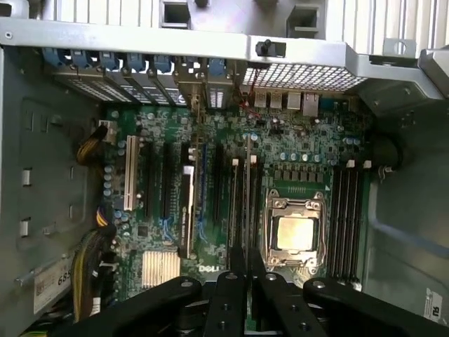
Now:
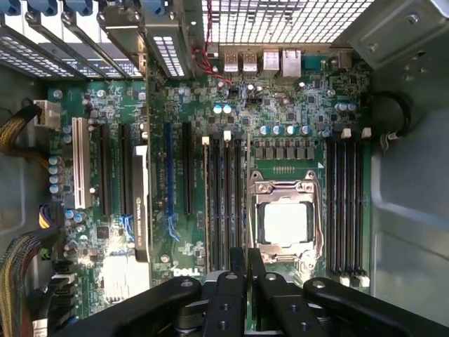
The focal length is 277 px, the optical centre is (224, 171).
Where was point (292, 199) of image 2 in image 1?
[302, 215]
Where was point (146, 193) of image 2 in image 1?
[190, 204]
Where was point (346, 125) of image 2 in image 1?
[351, 156]
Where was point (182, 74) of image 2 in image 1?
[220, 106]
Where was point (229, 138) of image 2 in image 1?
[254, 161]
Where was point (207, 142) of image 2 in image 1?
[237, 164]
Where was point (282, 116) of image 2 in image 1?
[298, 145]
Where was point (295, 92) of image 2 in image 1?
[310, 125]
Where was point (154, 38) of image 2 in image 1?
[211, 88]
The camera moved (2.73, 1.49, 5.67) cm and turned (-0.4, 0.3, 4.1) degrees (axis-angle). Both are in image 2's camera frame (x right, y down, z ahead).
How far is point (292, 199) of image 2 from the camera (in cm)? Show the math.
In image 1: (302, 215)
Lens distortion: small
Without the rotation = (302, 215) rotated by (0.4, -0.3, -4.1) degrees = (303, 207)
Parallax in x = 303 - 292 = 11 px
Pixels from centre = 303 - 224 = 79 px
Depth = (focal length * move right - pixels from centre * move ahead) / parallax = (277 * 2.73 - 79 * 5.67) / 11 = (756.21 - 447.93) / 11 = 308.28 / 11 = 28.0 cm
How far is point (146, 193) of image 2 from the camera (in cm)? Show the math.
In image 1: (190, 204)
Lens distortion: small
Without the rotation = (190, 204) rotated by (0.4, -0.3, -4.1) degrees = (191, 204)
Parallax in x = 191 - 146 = 45 px
Pixels from centre = 191 - 224 = -33 px
Depth = (focal length * move right - pixels from centre * move ahead) / parallax = (277 * 2.73 - (-33) * 5.67) / 45 = (756.21 - (-187.11)) / 45 = 943.32 / 45 = 21.0 cm
